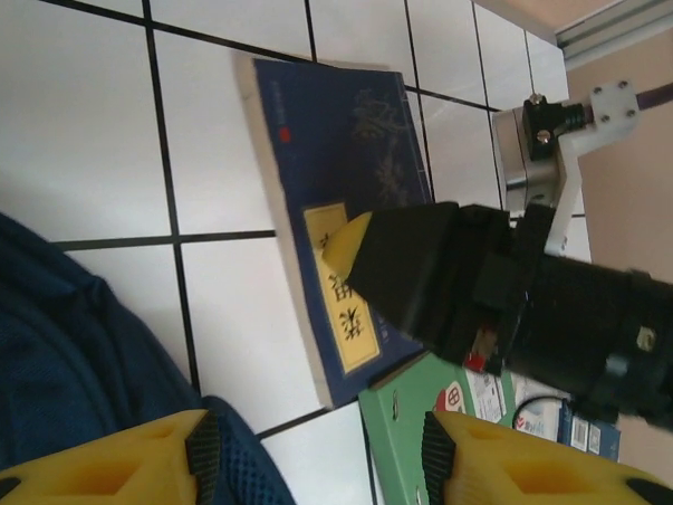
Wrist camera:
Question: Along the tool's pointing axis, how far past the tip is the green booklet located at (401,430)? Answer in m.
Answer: 0.120 meters

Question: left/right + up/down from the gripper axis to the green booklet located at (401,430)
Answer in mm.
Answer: right 49 millimeters, down 126 millimeters

